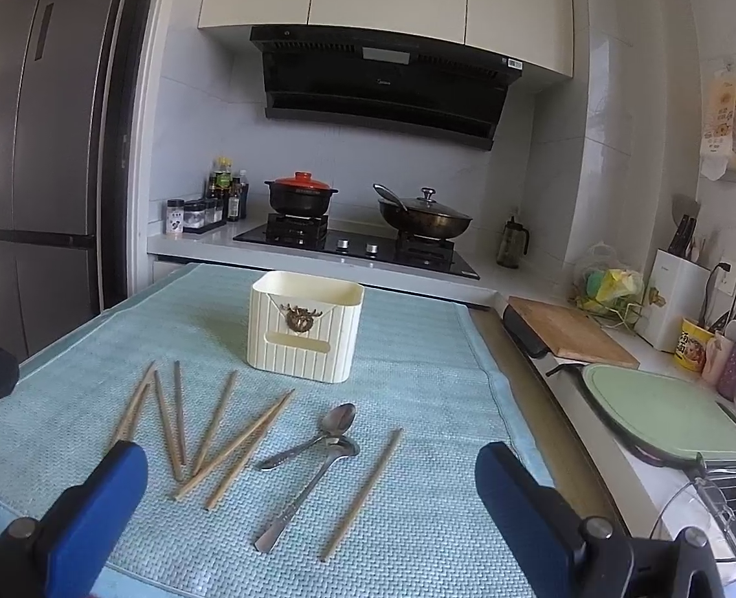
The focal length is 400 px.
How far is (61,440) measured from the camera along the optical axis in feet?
1.091

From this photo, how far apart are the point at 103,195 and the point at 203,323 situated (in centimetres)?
64.0

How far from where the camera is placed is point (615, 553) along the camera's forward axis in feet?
0.192

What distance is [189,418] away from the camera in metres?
0.440

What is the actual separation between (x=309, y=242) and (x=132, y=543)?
109.3 cm

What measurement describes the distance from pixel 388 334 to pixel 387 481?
0.424 metres

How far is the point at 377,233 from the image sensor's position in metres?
1.615

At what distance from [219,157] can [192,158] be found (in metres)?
0.218

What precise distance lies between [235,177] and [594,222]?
131.9 cm

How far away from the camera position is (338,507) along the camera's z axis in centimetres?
35.7

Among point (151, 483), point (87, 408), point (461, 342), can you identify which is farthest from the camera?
point (461, 342)

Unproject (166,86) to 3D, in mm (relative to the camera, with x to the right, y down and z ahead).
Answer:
(-583, -667, 975)

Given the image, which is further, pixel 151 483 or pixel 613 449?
pixel 613 449

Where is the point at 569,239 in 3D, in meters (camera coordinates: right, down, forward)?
(0.627, -0.189, 1.107)

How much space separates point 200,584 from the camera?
0.238 meters

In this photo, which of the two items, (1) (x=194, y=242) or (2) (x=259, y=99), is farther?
(2) (x=259, y=99)

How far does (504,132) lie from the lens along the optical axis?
1.483m

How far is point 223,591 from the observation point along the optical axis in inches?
9.35

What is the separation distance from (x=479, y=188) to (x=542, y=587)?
163.2cm

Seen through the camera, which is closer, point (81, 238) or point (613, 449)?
point (613, 449)

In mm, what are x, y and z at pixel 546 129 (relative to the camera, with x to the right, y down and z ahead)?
(701, -648, 1317)

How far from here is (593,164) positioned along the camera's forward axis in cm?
103.7

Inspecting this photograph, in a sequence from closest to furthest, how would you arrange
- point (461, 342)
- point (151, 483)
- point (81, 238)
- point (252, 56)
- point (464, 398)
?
point (151, 483), point (464, 398), point (461, 342), point (81, 238), point (252, 56)
